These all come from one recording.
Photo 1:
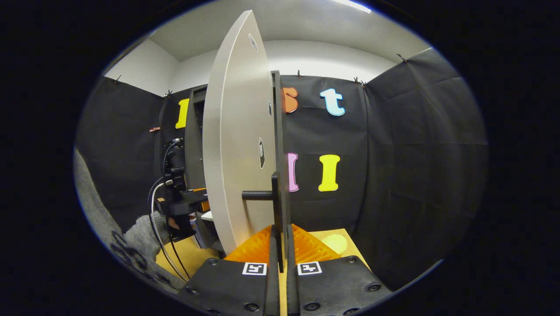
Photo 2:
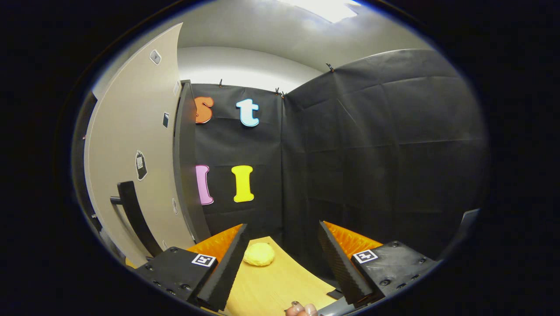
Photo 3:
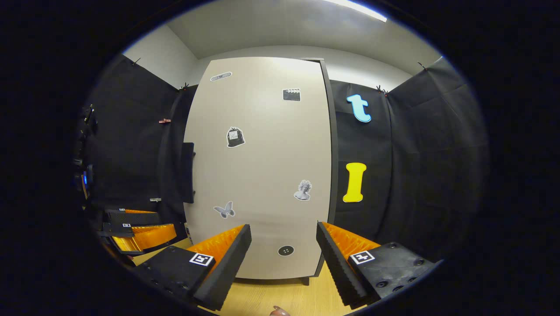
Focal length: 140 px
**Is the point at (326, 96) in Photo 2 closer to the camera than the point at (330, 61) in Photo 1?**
yes

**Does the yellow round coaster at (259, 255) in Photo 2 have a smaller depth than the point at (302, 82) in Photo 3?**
no

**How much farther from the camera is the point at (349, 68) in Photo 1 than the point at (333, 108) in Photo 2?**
0.198 m

